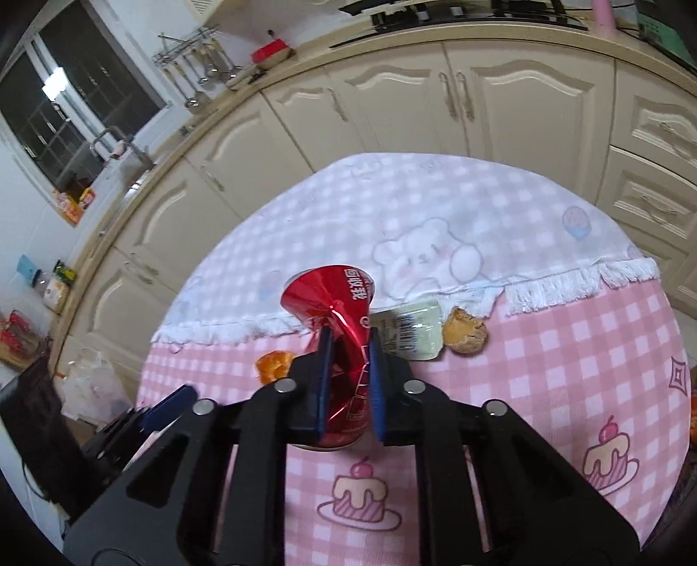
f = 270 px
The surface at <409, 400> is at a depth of 2.9 inches.
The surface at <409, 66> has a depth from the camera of 21.5 inches.
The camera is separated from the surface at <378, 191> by 10.3 inches.
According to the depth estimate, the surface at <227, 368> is 8.6 inches from the camera.
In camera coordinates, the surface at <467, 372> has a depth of 5.6 inches.
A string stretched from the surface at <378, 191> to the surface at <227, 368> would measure 8.9 inches.
